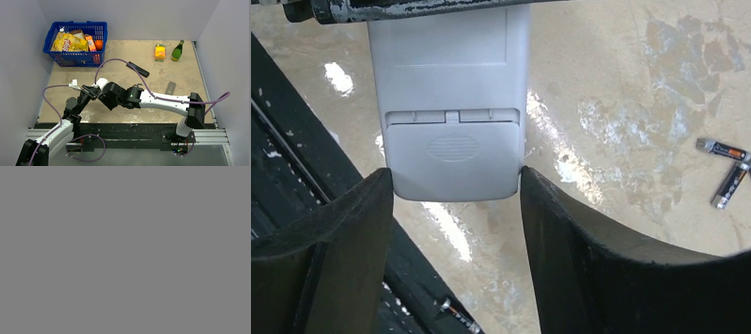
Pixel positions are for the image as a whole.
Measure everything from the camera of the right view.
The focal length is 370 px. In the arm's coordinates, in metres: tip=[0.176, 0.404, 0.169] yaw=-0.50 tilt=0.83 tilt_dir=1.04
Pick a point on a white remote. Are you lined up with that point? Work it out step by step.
White remote: at (451, 102)
Spot straight below the gripper: (457, 175)
Gap right in the picture ≈ -0.002 m
Gap up in the picture ≈ 0.029 m
Picture right, in the arm's axes = (cos(yaw), sin(yaw)) = (cos(-0.50), sin(-0.50)) = (0.878, -0.479)
Picture up, in the arm's axes = (-sin(yaw), cos(yaw)) = (0.479, 0.878)
Move = gap right × picture right + gap up × picture up = -0.002 × (0.878, -0.479) + 0.029 × (0.479, 0.878) = (0.012, 0.026) m
Goal = tip + move = (0.176, 0.404) + (0.012, 0.026) = (0.188, 0.430) m
Distance to move = √(0.012² + 0.026²) = 0.029 m
Lined up (within 0.02 m)? 0.029 ≥ 0.02, so no
